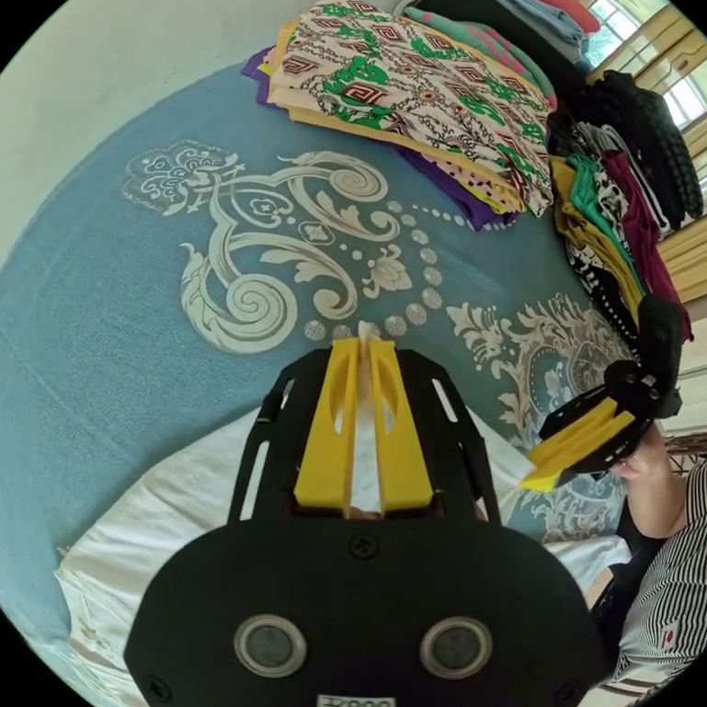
Question: distance from camera to the spot at (210,375)?
Answer: around 21.3 cm

Question: distance from camera to the spot at (350,324)?
Answer: around 25.7 cm

Question: Can you tell how far the spot at (587,382) is from the camera?
Answer: around 34.3 cm

Question: How far back from the lens is the spot at (440,190)?
Answer: around 33.8 cm

Question: what depth is the spot at (149,231) at
Answer: around 21.7 cm

Question: For this image, is the camera closer to the spot at (508,273) or not, when compared with the spot at (170,246)? Answer yes or no.
Answer: no

Question: Distance from the spot at (210,375) to the spot at (350,324)?
Answer: around 14.2 cm

